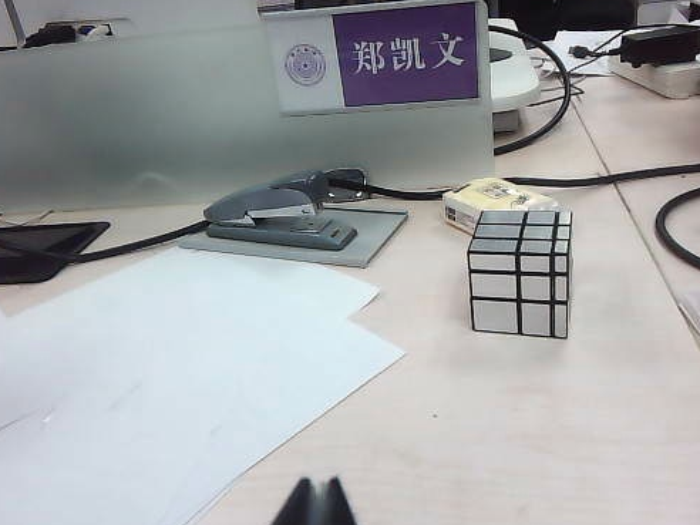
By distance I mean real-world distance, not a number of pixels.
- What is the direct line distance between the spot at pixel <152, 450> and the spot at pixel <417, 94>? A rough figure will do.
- 36cm
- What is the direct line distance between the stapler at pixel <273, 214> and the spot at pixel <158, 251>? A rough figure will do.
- 11cm
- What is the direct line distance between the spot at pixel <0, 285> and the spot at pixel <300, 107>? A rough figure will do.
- 29cm
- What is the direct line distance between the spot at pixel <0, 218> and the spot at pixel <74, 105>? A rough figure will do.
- 16cm
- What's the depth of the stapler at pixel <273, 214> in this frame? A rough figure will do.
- 53cm
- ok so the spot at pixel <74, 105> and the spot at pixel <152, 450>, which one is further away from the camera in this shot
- the spot at pixel <74, 105>
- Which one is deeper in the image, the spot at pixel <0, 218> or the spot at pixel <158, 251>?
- the spot at pixel <0, 218>
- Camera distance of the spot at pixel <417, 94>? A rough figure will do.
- 56cm
